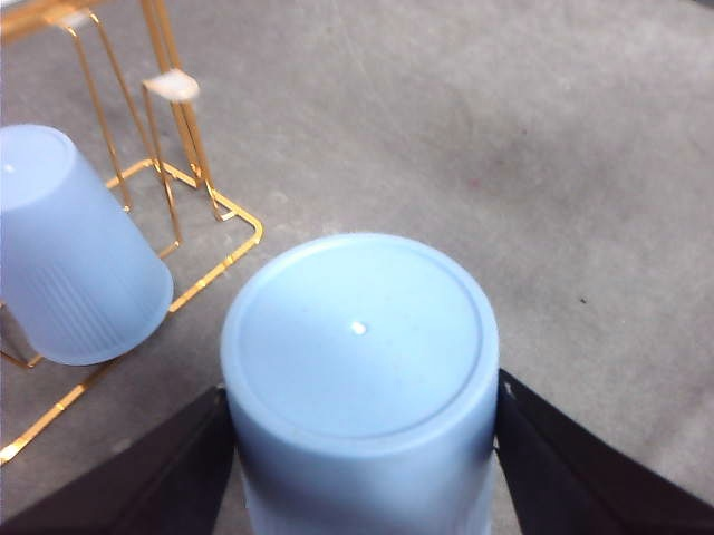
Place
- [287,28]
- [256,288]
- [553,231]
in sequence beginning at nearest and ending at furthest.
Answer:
[256,288] → [553,231] → [287,28]

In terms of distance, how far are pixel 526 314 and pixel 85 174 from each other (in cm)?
28.6

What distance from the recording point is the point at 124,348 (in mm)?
279

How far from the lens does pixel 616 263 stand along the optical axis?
1.296 ft

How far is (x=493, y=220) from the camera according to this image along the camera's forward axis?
0.413 meters

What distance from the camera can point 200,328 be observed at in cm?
34.2

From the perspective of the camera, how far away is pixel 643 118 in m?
0.501

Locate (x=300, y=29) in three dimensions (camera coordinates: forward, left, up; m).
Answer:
(0.554, 0.071, 0.261)

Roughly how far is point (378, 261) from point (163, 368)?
256 mm

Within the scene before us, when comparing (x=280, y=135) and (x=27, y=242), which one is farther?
(x=280, y=135)

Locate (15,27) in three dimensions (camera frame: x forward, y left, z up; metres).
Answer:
(0.235, 0.163, 0.113)

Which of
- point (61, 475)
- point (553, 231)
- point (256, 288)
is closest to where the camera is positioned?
point (256, 288)

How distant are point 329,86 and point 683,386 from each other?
1.287 feet

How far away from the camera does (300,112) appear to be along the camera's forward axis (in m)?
0.476

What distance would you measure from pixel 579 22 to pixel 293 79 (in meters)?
0.350

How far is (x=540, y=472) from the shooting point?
0.303 feet

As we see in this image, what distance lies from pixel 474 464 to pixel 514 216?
0.339m

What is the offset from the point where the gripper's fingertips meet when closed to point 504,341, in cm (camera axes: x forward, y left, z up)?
(22.7, -9.5, -2.1)

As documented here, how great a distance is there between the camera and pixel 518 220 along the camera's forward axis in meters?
0.415

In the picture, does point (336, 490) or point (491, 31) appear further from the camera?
point (491, 31)

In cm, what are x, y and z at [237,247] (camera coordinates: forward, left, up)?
(38.2, 9.7, 1.5)

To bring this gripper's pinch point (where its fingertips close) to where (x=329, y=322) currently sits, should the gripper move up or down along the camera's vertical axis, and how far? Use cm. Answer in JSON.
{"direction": "up", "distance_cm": 1.9}

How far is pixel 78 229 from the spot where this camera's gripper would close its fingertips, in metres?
0.173

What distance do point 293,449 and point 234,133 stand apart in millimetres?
411

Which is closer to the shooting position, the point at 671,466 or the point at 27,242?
the point at 27,242

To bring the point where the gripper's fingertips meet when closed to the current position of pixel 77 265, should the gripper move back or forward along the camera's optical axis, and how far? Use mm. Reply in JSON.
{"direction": "forward", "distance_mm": 111}

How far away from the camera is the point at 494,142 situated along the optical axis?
468 mm
